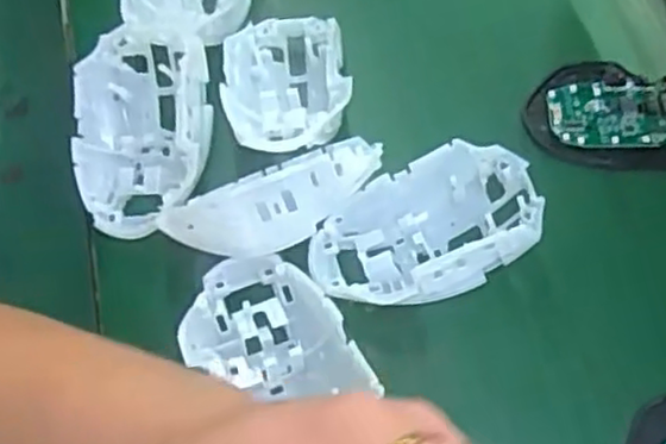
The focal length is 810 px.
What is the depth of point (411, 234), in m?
0.386
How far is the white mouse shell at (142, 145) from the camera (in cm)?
43.4
